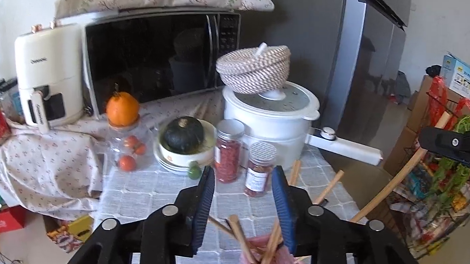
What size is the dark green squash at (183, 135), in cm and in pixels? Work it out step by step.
Real span ≈ 10.4 cm
Edges: (162, 135), (204, 135)
Span in the image = 204 − 162 = 42 px
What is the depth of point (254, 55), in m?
0.427
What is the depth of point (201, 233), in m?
0.078
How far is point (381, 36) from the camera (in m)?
0.585
